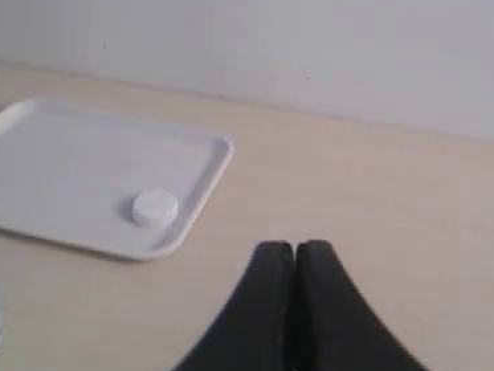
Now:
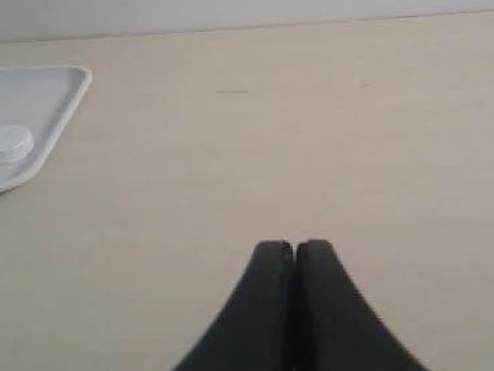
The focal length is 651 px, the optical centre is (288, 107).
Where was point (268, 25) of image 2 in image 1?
[397, 128]
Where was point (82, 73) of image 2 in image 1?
[226, 145]
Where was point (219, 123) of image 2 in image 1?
[337, 231]
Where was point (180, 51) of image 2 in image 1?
[313, 139]
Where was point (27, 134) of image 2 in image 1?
[174, 203]
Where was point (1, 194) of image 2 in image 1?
[147, 261]
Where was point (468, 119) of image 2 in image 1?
out of view
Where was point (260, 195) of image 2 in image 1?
hidden
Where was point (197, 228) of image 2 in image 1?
hidden
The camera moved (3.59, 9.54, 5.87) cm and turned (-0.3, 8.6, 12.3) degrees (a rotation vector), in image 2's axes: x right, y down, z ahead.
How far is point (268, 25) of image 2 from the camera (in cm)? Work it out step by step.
Match in image 1: (397, 128)
Lens distortion: small
Without the rotation = (397, 128) rotated by (0.3, -8.6, -12.3) degrees = (301, 111)
Shift in y = 111 - 25 = 86 px
Pixels from centre = 111 - 107 = 4 px
Depth = (focal length * move down - pixels from centre * move ahead) / shift = (651 * 9.54 - 4 * 5.87) / 86 = (6210.54 - 23.48) / 86 = 6187.06 / 86 = 71.9 cm
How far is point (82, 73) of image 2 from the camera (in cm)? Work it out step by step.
Match in image 1: (226, 145)
Lens distortion: small
Without the rotation = (226, 145) rotated by (0.3, -8.6, -12.3) degrees = (136, 166)
Shift in y = 166 - 73 = 93 px
Pixels from centre = 166 - 107 = 59 px
Depth = (focal length * move down - pixels from centre * move ahead) / shift = (651 * 9.54 - 59 * 5.87) / 93 = (6210.54 - 346.33) / 93 = 5864.21 / 93 = 63.1 cm
